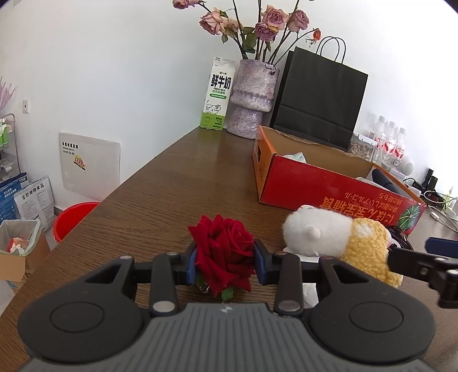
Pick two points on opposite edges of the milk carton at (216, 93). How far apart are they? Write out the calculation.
Physical size ≈ 7.1 cm
Endpoints: (206, 91), (229, 96)
Size in the image = √((229 − 206)² + (96 − 91)²) = 24 px
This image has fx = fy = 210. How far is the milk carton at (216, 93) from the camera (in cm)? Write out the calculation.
Depth = focal length × physical size ÷ size in the image = 210 × 7.1 ÷ 24 = 62.1 cm
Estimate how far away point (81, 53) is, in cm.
65.2
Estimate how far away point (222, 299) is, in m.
0.148
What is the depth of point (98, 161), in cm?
87.5
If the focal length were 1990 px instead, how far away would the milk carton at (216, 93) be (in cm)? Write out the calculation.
Depth = focal length × physical size ÷ size in the image = 1990 × 7.1 ÷ 24 = 588.7 cm
